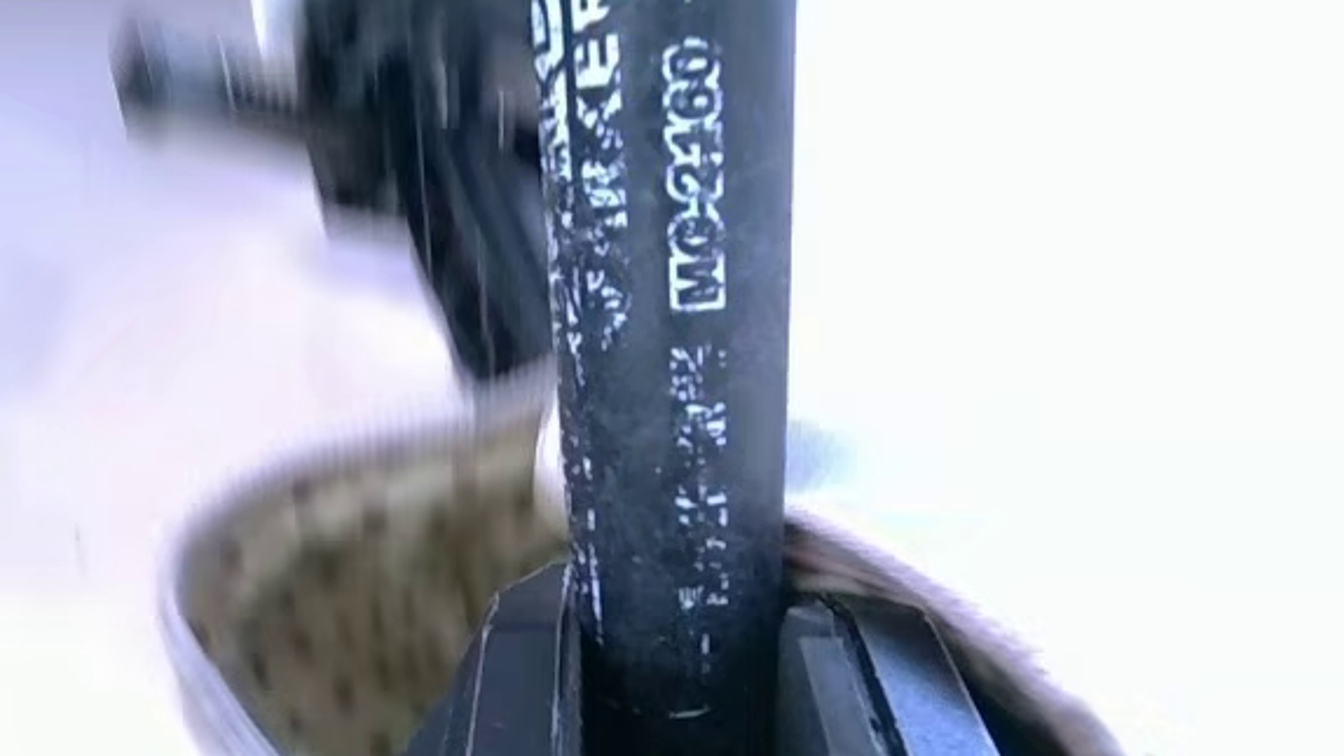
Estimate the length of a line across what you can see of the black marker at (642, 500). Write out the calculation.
Real span ≈ 1.8 cm
Opposite edges: (567, 500), (780, 500)
Span in pixels = 780 - 567 = 213 px
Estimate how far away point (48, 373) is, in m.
0.216
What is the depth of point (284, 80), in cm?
17.4
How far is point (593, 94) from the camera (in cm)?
6.5
